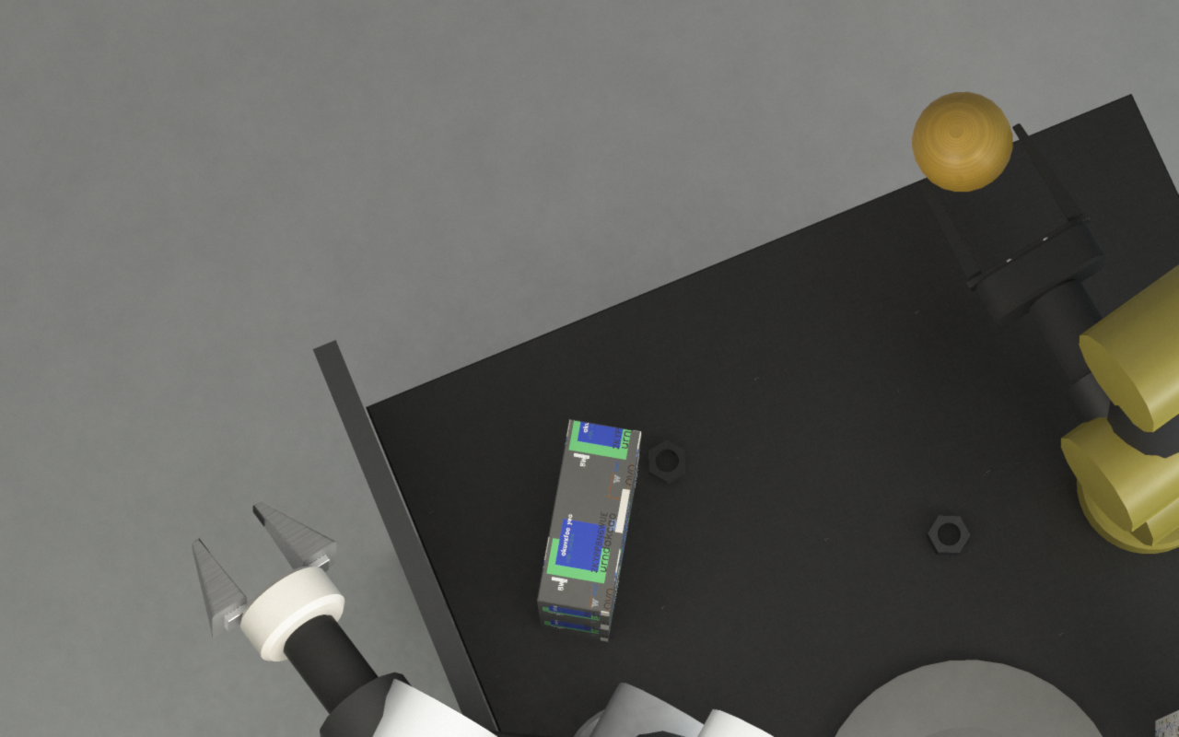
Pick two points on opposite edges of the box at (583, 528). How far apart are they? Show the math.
Real span ≈ 6.1 cm
Opposite edges: (551, 523), (625, 536)
Span in pixels = √((625 - 551)² + (536 - 523)²) = 75 px
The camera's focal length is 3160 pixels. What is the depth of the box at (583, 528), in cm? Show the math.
Distance = focal length × real span / span in pixels = 3160 × 6.1 / 75 = 257.0 cm
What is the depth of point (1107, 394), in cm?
248.1
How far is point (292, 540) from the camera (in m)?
2.48
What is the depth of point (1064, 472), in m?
2.77
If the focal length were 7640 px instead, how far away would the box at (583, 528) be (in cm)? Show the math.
Distance = focal length × real span / span in pixels = 7640 × 6.1 / 75 = 621.4 cm
